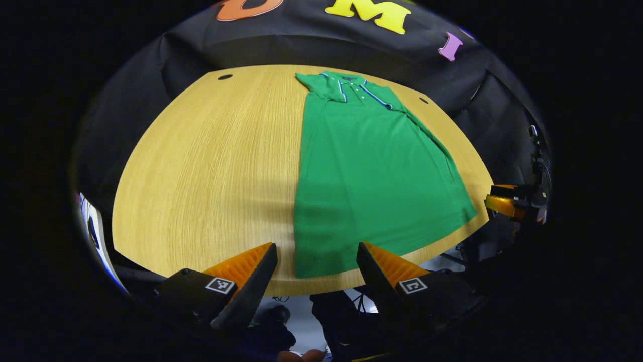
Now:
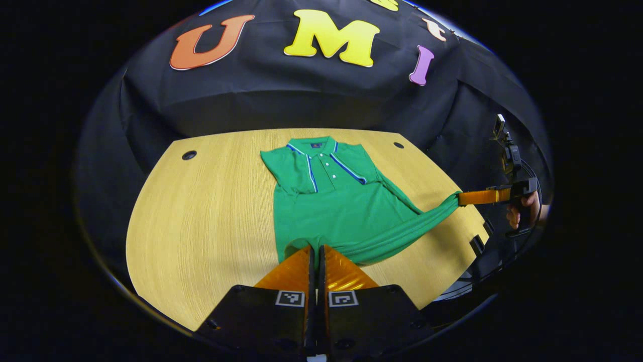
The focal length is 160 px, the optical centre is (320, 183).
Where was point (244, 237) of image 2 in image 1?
[272, 120]
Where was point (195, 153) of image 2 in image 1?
[230, 75]
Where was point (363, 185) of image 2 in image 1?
[389, 110]
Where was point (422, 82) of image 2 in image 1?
[451, 58]
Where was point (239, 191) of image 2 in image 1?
[273, 95]
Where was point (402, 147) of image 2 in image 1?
[426, 102]
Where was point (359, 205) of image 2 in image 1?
[384, 120]
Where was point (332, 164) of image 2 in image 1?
[361, 91]
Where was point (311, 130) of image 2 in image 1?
[343, 70]
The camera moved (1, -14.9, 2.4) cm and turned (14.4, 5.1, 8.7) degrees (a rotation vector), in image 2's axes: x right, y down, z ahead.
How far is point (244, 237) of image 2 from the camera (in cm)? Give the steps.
Same point in image 1: (272, 120)
Lens distortion: too large to triangulate
Depth by eye ≈ 24.3 cm
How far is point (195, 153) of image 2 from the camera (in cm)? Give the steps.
Same point in image 1: (230, 75)
Lens distortion: too large to triangulate
Depth by eye ≈ 39.9 cm
